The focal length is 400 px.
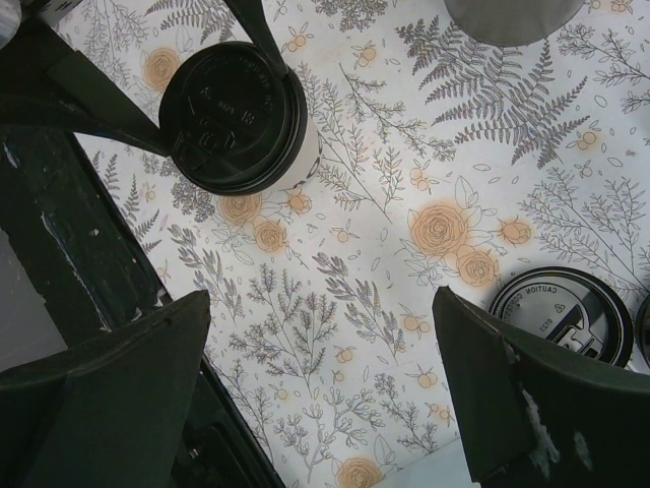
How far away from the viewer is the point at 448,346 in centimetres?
13.4

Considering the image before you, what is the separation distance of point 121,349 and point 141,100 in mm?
352

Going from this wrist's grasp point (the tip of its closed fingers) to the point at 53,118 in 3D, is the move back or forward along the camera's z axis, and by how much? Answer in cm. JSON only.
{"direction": "forward", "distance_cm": 2.1}

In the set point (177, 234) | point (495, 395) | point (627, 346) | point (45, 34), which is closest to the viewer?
point (495, 395)

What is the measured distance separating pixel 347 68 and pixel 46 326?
39.3cm

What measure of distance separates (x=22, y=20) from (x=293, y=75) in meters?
0.12

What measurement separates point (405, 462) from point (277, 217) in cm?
23.0

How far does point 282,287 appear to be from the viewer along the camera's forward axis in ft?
1.14

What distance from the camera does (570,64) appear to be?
0.29 meters

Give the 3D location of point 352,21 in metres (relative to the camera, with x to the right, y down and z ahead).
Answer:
(0.023, -0.185, 0.324)

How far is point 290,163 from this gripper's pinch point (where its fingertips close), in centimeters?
10.9

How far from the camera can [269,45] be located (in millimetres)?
195

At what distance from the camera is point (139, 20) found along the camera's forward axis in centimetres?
37.2

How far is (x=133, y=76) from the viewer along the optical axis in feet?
1.23

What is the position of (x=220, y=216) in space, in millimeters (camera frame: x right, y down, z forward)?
(-94, -29, 358)

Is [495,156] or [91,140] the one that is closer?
[495,156]

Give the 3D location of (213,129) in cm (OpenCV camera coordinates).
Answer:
(-6.4, -6.8, 22.7)

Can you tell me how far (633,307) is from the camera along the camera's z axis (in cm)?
28.3

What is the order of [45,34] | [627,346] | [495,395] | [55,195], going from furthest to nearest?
1. [55,195]
2. [627,346]
3. [45,34]
4. [495,395]

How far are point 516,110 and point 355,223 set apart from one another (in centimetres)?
14.8

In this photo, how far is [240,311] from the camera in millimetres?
357

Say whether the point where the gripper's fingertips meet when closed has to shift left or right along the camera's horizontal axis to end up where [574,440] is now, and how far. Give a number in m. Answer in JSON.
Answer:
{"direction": "right", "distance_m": 0.043}

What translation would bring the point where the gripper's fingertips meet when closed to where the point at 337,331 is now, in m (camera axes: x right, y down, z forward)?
(0.012, 0.051, 0.187)

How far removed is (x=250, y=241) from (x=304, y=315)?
0.263 ft

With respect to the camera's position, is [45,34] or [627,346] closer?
[45,34]

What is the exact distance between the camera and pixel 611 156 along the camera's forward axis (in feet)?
0.93
